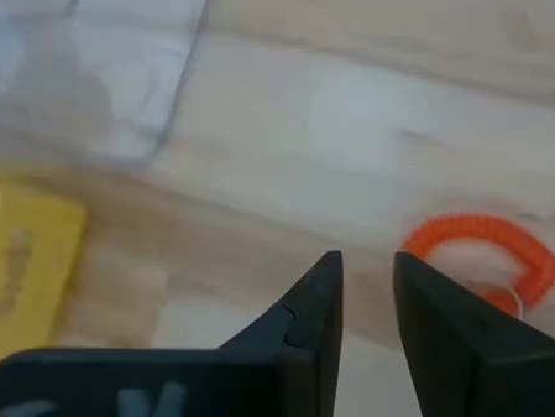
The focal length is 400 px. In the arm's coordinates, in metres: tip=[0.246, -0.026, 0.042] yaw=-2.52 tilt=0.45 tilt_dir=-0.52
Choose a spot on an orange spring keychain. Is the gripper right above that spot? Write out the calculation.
Orange spring keychain: pixel (448, 227)
Going straight down, the gripper lands at: (384, 248)
Gap right in the picture ≈ 0.026 m
Gap up in the picture ≈ 0.010 m
Picture right, in the arm's axes = (cos(yaw), sin(yaw)) = (cos(-2.52), sin(-2.52)) = (-0.813, -0.582)
Picture up, in the arm's axes = (-sin(yaw), cos(yaw)) = (0.582, -0.813)
Move = gap right × picture right + gap up × picture up = 0.026 × (-0.813, -0.582) + 0.010 × (0.582, -0.813) = (-0.015, -0.023) m
New position = tip + move = (0.246, -0.026) + (-0.015, -0.023) = (0.231, -0.049) m
Distance to move = √((-0.015)² + (-0.023)²) = 0.027 m
Lined up (within 0.02 m)? 0.027 ≥ 0.02, so no
